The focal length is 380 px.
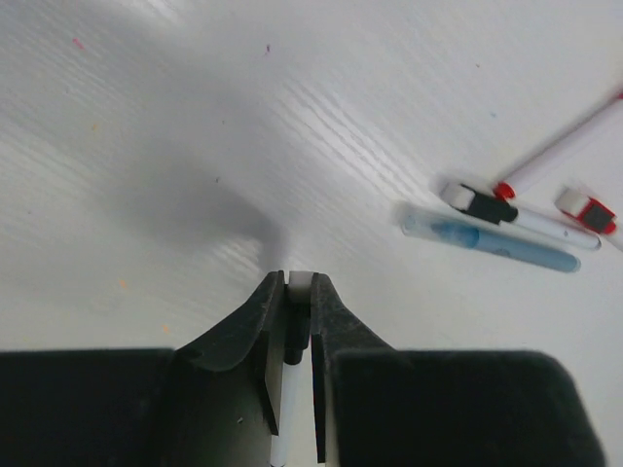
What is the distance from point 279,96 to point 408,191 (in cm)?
7.2

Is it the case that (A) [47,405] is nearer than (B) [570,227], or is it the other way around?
(A) [47,405]

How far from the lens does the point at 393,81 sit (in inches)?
5.93

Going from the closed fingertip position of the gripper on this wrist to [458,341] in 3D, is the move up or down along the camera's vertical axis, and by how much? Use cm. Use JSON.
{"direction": "down", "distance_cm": 4.6}

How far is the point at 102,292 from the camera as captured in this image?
159 mm

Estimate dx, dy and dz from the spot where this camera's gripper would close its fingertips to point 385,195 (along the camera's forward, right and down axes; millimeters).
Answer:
(23, 38, -36)

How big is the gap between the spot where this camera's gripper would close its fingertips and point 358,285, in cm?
5.1

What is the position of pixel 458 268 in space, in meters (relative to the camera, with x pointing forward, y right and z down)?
(0.203, 0.077, 0.016)

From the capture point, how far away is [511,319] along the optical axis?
0.764 ft

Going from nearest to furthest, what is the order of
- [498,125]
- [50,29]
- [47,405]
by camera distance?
[47,405]
[50,29]
[498,125]

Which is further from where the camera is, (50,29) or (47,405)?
(50,29)

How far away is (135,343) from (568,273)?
243 mm

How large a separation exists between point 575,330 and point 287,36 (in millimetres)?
259

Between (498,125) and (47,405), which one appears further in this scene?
(498,125)

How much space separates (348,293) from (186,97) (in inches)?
4.53

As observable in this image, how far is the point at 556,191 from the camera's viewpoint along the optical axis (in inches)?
7.76

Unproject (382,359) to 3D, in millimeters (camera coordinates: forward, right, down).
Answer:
(33, 6, 11)

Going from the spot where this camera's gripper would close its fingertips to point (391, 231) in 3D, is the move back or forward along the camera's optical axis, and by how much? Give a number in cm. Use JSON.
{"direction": "forward", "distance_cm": 3.2}

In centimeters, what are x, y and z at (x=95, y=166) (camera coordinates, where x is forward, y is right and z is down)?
(13.7, -7.9, -2.6)

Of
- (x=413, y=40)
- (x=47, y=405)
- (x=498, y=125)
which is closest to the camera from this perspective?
(x=47, y=405)

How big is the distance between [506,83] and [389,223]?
7.8cm

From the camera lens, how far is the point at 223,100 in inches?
5.44

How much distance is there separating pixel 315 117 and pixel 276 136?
17 mm

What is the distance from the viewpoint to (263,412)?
69mm

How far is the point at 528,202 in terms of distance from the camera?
0.643 feet

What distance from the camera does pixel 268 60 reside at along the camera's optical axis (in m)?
0.136

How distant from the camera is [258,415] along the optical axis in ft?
0.209
